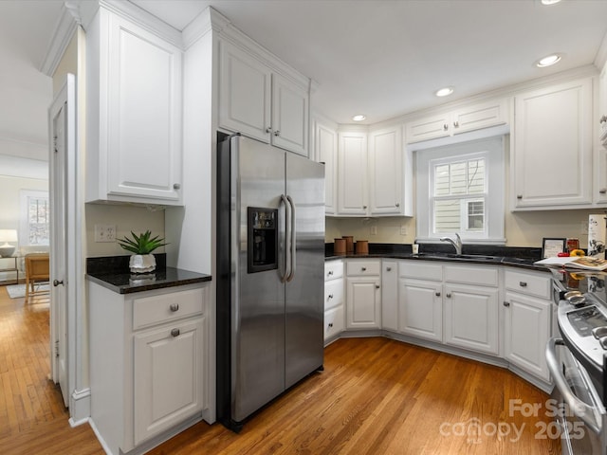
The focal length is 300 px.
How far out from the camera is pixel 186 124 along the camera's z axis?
1962 millimetres

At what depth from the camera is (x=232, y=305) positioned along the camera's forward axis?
1.73 m

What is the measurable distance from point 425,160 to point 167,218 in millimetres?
2858

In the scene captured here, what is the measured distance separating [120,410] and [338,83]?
2.77 metres

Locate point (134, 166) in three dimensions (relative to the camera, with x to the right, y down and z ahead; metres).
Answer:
(-1.00, -0.36, 1.75)

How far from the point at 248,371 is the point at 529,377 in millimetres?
2102

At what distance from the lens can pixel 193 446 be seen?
62.9 inches

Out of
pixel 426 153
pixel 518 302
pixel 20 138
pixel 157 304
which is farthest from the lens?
pixel 20 138

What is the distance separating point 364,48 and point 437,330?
2507mm

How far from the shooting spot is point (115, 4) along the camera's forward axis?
1.67 m

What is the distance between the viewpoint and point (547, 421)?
1801mm

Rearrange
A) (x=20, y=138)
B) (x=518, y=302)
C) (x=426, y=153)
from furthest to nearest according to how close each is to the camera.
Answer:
(x=20, y=138) > (x=426, y=153) > (x=518, y=302)

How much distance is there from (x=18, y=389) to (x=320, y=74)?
3334 mm

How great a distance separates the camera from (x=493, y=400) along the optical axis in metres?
2.02

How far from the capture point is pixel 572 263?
1906mm

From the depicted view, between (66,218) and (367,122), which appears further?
(367,122)

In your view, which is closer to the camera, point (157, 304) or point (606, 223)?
point (157, 304)

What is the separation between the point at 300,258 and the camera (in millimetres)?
2178

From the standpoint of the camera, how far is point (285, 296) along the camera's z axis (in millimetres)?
2035

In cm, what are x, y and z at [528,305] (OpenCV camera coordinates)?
(168, 58, 221)

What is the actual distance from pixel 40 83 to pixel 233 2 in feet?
7.65

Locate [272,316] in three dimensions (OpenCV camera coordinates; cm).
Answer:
(-20, 58, 193)
